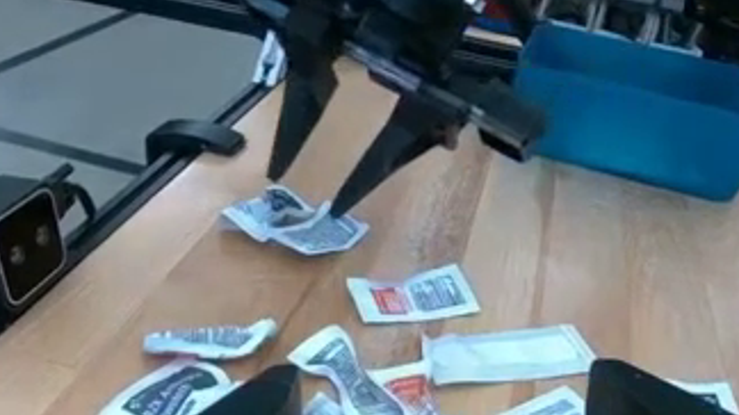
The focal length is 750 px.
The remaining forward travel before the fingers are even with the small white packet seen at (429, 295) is 10 inches.
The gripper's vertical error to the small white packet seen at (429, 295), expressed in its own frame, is 4 inches down.
